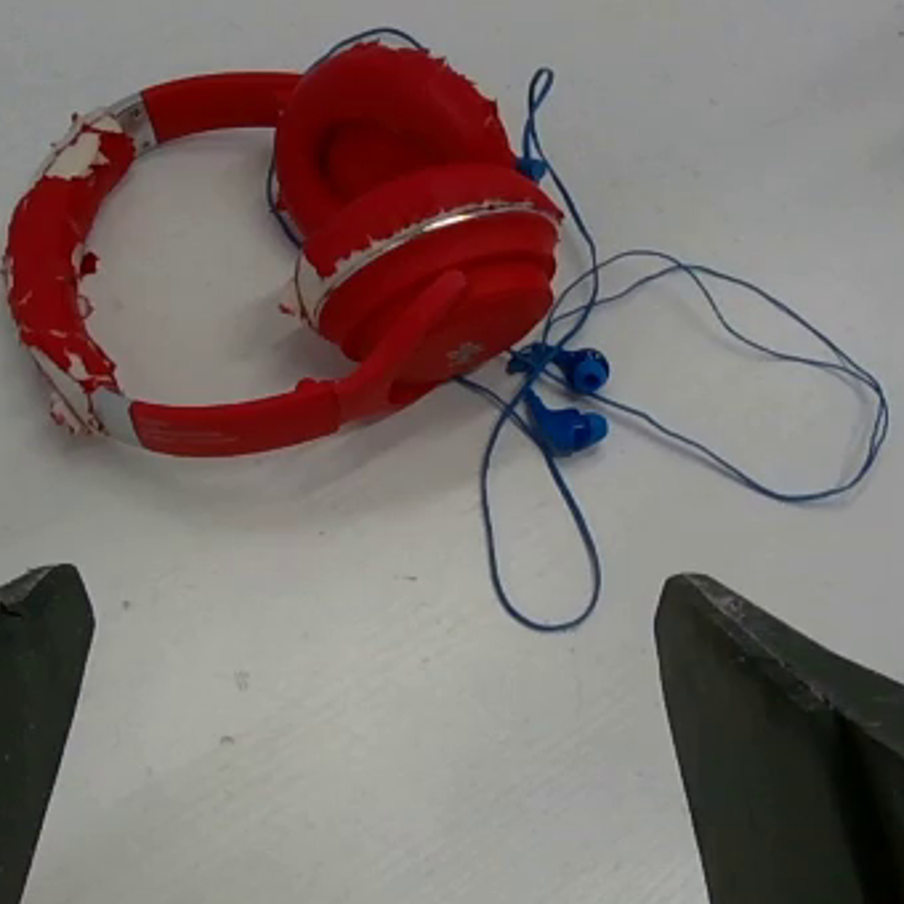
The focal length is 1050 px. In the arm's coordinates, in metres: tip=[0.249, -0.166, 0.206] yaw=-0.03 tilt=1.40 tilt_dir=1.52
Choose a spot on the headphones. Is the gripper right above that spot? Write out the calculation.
Headphones: pixel (429, 229)
Spot straight below the gripper: (295, 842)
Gap right in the picture ≈ 0.027 m
Gap up in the picture ≈ 0.172 m
Picture right, in the arm's axes = (cos(yaw), sin(yaw)) = (cos(-0.03), sin(-0.03)) = (1.000, -0.030)
Picture up, in the arm's axes = (-sin(yaw), cos(yaw)) = (0.030, 1.000)
Move = gap right × picture right + gap up × picture up = 0.027 × (1.000, -0.030) + 0.172 × (0.030, 1.000) = (0.032, 0.171) m
New position = tip + move = (0.249, -0.166) + (0.032, 0.171) = (0.281, 0.005) m
Distance to move = √(0.032² + 0.171²) = 0.174 m
Lined up (within 0.02 m)? 0.174 ≥ 0.02, so no
